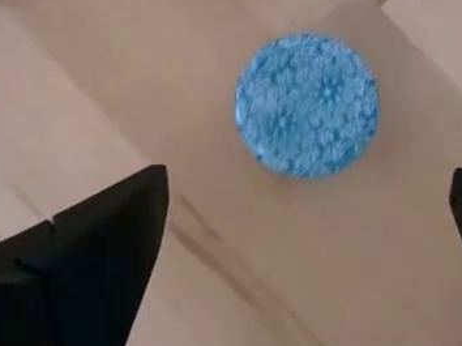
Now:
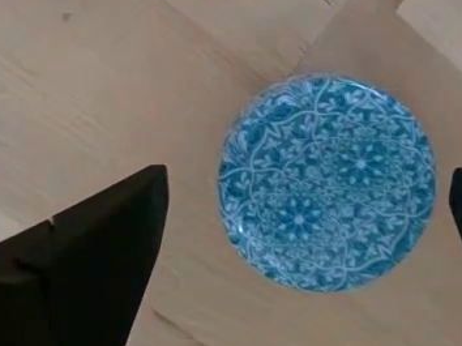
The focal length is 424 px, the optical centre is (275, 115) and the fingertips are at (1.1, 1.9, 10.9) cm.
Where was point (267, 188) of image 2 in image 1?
[264, 98]
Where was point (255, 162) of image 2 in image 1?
[260, 80]
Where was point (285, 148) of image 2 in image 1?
[280, 73]
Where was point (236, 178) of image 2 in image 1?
[247, 87]
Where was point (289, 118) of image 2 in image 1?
[284, 53]
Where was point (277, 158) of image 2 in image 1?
[274, 79]
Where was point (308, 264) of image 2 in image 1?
[284, 153]
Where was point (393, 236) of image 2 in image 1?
[344, 144]
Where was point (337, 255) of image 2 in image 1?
[304, 151]
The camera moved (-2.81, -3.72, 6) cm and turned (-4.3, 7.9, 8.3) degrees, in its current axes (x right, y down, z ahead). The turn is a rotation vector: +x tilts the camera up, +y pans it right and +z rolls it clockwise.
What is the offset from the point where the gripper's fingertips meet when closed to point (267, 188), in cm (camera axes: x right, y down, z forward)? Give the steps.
Same point in image 1: (264, 98)
Lens distortion: small
With the camera's turn undone = (264, 98) rotated by (4.3, -7.9, -8.3) degrees = (200, 72)
Disparity in y = 72 - 188 = -116 px
Pixels from centre = 72 - 115 = -43 px
Depth = (focal length * move down - pixels from centre * move ahead) / disparity = (424 * (-3.72) - (-43) * 6) / (-116) = (-1577.28 - (-258)) / (-116) = -1319.28 / (-116) = 11.4 cm
Right of the camera = (x - centre x) * depth / focal length = (267 - 275) * 11.4 / 424 = -0.2 cm
Down from the camera = (y - centre y) * depth / focal length = (188 - 115) * 11.4 / 424 = 2.0 cm
Offset = (right, down, depth) - fingertips = (-0.2, 2.0, 11.4) - (1.1, 1.9, 10.9) = (-1.3, 0.1, 0.5) cm
Between the fingers? yes
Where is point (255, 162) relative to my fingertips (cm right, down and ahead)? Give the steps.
Same point in image 1: (260, 80)
Lens distortion: small
With the camera's turn undone = (260, 80) rotated by (4.3, -7.9, -8.3) degrees = (193, 54)
Disparity in y = 54 - 162 = -108 px
Pixels from centre = 54 - 115 = -61 px
Depth = (focal length * move down - pixels from centre * move ahead) / disparity = (424 * (-3.72) - (-61) * 6) / (-108) = (-1577.28 - (-366)) / (-108) = -1211.28 / (-108) = 11.2 cm
Right of the camera = (x - centre x) * depth / focal length = (255 - 275) * 11.2 / 424 = -0.5 cm
Down from the camera = (y - centre y) * depth / focal length = (162 - 115) * 11.2 / 424 = 1.2 cm
Offset = (right, down, depth) - fingertips = (-0.5, 1.2, 11.2) - (1.1, 1.9, 10.9) = (-1.6, -0.7, 0.3) cm
Between the fingers? yes
